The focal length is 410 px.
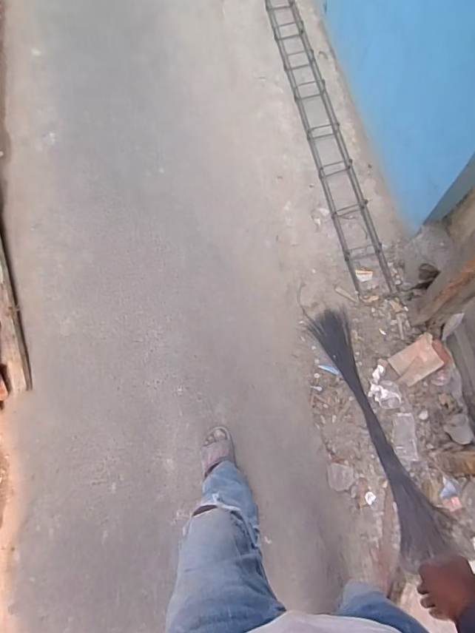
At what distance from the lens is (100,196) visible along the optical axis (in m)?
1.81

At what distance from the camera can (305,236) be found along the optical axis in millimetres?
1760

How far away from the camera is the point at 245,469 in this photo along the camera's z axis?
4.606 ft

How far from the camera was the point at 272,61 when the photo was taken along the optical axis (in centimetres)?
209.4

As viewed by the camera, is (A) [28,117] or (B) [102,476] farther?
(A) [28,117]

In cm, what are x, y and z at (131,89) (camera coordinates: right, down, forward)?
(-52.1, -111.3, 203.3)

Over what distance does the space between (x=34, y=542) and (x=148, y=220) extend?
1.25m

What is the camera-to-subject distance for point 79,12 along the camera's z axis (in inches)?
90.42

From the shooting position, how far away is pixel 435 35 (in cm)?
130.5

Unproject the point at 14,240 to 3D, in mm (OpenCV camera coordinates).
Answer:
(-949, -323, 1762)

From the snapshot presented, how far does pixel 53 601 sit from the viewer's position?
127.2 cm

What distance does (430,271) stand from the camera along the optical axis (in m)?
1.51

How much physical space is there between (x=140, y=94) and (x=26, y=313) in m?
1.20

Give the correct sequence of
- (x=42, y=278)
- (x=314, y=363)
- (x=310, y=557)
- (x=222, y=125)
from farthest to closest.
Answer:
(x=222, y=125), (x=42, y=278), (x=314, y=363), (x=310, y=557)

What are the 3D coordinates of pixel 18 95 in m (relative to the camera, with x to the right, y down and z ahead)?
(-1.082, -1.096, 2.048)

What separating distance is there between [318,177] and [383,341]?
79.1cm

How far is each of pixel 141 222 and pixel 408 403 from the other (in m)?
1.28

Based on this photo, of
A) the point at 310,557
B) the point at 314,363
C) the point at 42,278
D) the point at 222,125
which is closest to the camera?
the point at 310,557

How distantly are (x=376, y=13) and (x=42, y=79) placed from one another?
1588 mm

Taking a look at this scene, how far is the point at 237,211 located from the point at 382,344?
0.81m

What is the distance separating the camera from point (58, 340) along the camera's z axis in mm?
1615

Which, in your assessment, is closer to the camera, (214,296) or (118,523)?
(118,523)

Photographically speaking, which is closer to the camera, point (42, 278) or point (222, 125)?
point (42, 278)
